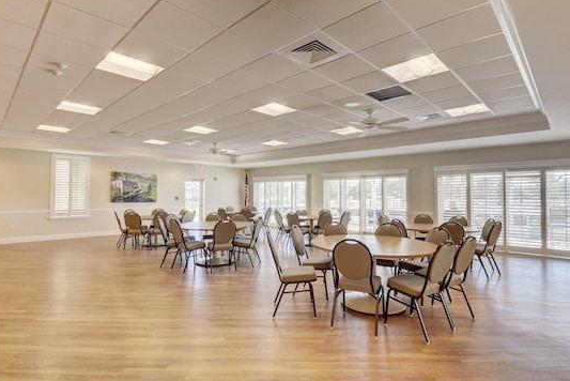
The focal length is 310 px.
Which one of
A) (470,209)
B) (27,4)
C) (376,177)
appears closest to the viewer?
(27,4)

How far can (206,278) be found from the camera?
16.9 ft

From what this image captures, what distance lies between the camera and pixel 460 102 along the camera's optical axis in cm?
525

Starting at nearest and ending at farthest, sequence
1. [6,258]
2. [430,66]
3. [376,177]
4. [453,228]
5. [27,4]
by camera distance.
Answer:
1. [27,4]
2. [430,66]
3. [453,228]
4. [6,258]
5. [376,177]

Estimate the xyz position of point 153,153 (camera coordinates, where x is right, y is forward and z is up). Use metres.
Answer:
(-4.37, 10.24, 1.23)

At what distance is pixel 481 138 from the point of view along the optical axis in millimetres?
6788

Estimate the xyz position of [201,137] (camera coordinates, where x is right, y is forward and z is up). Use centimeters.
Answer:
(-226, 836, 143)

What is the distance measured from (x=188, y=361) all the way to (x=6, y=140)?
8.43 m

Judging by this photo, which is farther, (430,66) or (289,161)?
(289,161)

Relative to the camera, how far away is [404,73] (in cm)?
419

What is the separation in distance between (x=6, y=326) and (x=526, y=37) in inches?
223

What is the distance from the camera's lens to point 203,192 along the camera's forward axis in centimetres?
1293

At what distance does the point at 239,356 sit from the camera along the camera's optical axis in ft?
8.76

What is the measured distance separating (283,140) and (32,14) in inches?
264

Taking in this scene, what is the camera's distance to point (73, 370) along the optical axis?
2.43m

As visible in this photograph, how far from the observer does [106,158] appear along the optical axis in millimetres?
10167

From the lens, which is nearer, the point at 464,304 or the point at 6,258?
the point at 464,304

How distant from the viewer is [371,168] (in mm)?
10272

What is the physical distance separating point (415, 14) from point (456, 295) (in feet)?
11.9

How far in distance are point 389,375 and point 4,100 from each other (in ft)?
22.2

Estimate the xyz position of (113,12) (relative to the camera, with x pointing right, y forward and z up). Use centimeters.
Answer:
(-148, 265, 154)

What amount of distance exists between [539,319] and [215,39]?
4655 mm
